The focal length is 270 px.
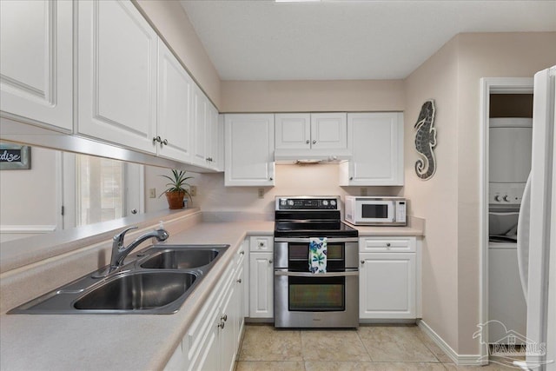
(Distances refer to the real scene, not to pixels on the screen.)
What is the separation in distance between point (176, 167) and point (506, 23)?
8.91 feet

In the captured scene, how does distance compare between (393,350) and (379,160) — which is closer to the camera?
(393,350)

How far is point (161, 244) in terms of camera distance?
1797 mm

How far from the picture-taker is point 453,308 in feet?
6.88

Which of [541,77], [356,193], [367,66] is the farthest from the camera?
[356,193]

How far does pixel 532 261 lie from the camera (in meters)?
1.00

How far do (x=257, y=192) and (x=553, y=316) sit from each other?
2592 mm

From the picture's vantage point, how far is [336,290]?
2.51 m

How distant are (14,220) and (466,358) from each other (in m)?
4.03

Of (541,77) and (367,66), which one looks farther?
(367,66)

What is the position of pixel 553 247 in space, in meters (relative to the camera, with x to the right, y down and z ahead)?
(0.94, 0.21, 0.92)

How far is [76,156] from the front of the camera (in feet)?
9.34

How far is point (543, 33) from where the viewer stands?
2.06 m

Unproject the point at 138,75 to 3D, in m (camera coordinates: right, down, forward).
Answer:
(-0.63, -0.50, 1.22)

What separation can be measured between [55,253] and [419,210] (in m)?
2.74

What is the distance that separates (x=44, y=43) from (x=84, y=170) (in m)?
2.59

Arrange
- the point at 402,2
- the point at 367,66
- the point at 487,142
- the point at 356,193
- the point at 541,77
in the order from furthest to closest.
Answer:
the point at 356,193, the point at 367,66, the point at 487,142, the point at 402,2, the point at 541,77

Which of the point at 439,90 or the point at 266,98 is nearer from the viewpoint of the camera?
the point at 439,90

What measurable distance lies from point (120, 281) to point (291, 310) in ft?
5.50

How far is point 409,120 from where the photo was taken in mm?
2795

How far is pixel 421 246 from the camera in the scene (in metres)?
2.55

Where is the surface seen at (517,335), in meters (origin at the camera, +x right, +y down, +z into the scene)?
(1.86, 1.16, 2.09)

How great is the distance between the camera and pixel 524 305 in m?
2.07
